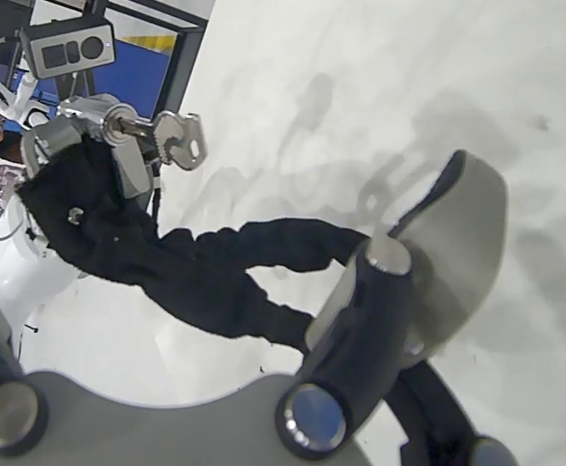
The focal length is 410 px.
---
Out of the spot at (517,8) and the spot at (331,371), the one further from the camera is the spot at (517,8).
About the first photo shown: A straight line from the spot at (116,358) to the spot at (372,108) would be 2.454m long.
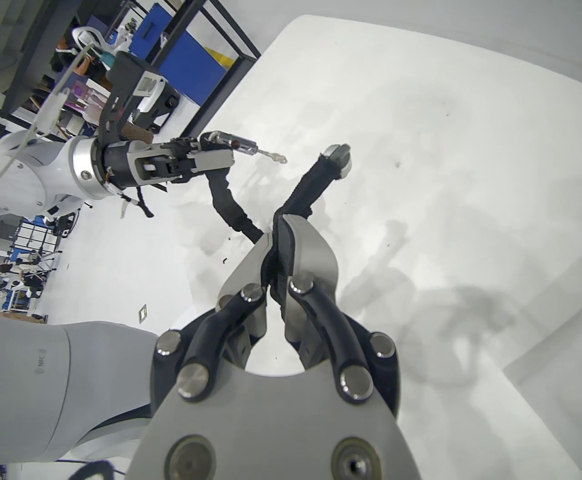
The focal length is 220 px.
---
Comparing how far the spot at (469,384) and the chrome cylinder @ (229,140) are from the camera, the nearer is the spot at (469,384).
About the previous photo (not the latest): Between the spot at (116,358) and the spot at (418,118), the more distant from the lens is the spot at (116,358).
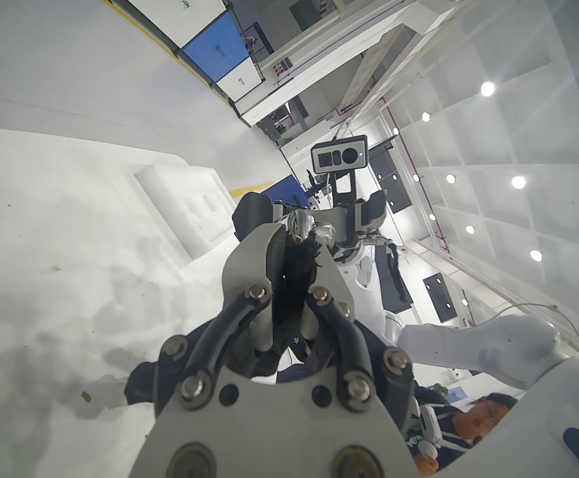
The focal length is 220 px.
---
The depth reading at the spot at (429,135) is 5.485m.
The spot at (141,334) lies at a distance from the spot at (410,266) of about 8.253m.
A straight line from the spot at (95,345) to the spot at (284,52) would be 5.877m long.
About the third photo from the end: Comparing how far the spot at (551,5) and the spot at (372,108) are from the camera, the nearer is the spot at (551,5).
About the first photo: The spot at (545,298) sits 0.256m from the camera.
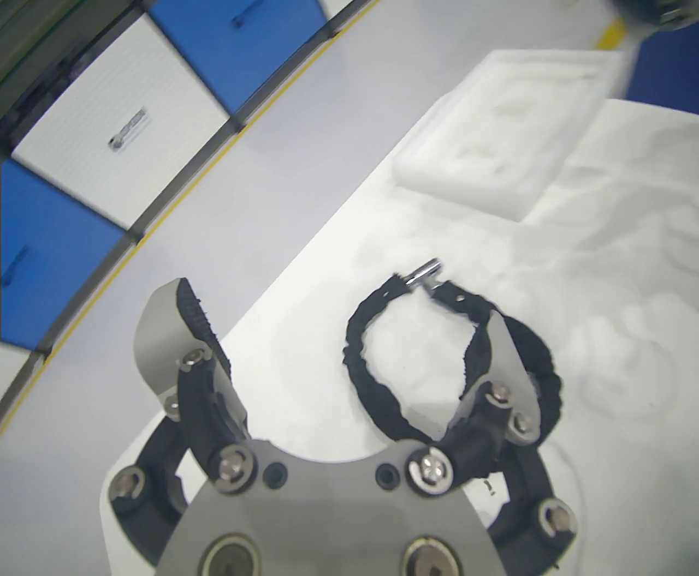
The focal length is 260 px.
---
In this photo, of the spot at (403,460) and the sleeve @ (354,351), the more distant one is the sleeve @ (354,351).
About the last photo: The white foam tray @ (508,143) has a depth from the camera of 0.336m.
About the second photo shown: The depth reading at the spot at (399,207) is 0.258m.
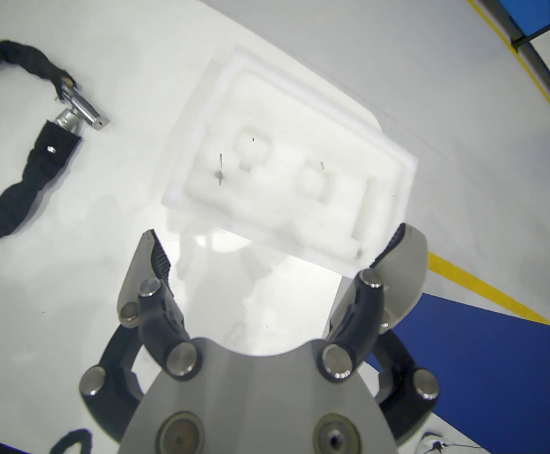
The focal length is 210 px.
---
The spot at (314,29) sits 1.112m from the camera.
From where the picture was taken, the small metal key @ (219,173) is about 0.225m away.
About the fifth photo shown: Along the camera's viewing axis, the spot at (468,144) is 1.445m out.
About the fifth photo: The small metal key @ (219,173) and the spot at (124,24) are 0.232m apart.
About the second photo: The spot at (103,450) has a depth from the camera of 0.349m.
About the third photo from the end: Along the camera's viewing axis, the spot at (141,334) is 0.271m out.
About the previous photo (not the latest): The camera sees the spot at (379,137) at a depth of 1.626m.
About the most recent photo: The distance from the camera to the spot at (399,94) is 1.263m.
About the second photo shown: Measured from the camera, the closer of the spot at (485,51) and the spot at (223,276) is the spot at (485,51).
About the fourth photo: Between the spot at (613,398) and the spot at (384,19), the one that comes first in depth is the spot at (613,398).
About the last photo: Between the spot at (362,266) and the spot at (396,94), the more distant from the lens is the spot at (396,94).
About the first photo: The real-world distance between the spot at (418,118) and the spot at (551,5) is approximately 0.106m.
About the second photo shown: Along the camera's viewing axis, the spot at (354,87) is 0.352m out.
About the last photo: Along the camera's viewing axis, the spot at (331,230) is 0.263m out.
